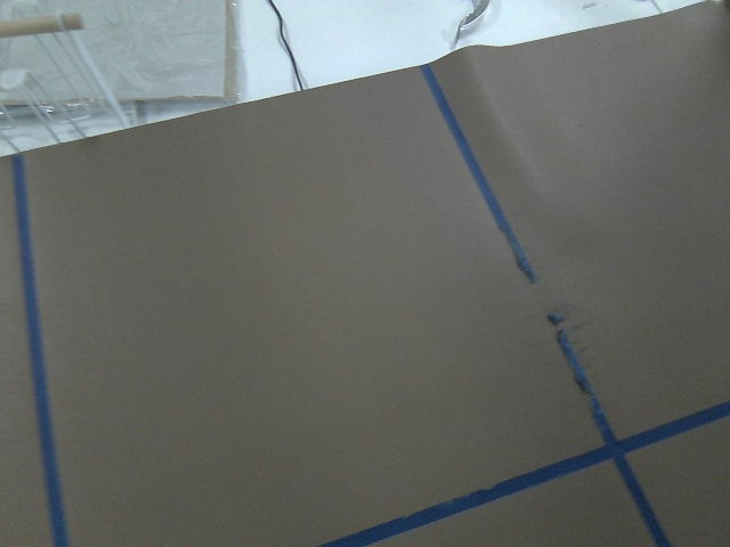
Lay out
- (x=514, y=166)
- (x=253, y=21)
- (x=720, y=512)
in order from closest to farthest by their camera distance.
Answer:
(x=720, y=512) → (x=514, y=166) → (x=253, y=21)

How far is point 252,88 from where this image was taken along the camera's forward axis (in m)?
0.654

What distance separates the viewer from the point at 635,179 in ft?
1.625

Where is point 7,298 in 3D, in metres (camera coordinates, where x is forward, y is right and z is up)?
(0.431, -0.292, -0.017)

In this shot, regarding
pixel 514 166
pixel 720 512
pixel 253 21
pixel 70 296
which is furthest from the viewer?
pixel 253 21

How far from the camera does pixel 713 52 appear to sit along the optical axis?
562 mm

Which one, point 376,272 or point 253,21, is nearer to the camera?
point 376,272

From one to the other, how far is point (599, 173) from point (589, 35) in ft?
0.578

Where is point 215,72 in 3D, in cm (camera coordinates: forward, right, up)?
(64.1, -18.2, 24.7)

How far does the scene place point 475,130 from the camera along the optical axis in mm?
511

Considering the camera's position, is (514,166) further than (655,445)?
Yes

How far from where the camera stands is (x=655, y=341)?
434mm

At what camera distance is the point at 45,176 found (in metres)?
0.477

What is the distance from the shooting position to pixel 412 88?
52.9 centimetres

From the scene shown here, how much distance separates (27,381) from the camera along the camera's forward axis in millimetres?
406

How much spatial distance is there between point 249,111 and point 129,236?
164 mm

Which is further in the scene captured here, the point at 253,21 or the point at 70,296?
the point at 253,21

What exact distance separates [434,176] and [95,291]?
309 mm

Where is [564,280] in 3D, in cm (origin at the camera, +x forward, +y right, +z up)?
(45.2, 16.9, -0.4)

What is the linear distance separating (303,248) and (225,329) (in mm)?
94

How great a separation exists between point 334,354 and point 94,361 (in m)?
0.187

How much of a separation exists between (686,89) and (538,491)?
431 mm

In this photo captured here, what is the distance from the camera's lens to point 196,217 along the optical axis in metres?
0.466
